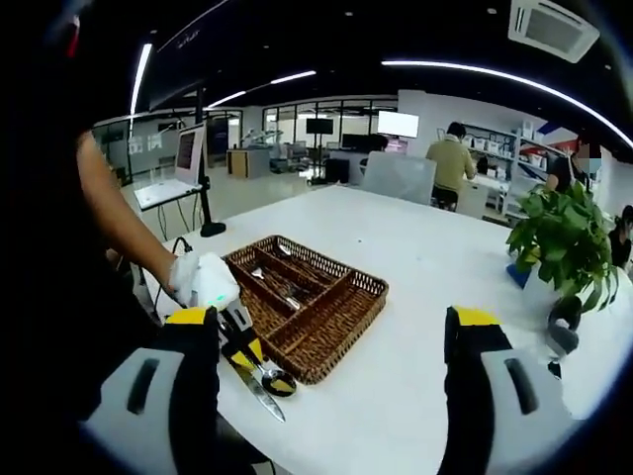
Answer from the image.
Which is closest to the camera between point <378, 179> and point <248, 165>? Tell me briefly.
Point <378, 179>.

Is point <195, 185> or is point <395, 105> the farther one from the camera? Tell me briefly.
I'd go with point <395, 105>.

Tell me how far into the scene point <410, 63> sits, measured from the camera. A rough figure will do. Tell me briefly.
About 2.8 meters.

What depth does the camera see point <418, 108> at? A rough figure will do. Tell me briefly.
Somewhere near 4.3 meters.

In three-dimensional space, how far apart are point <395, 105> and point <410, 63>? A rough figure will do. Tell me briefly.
Somewhere around 2.0 meters.

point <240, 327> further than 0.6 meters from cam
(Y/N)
N

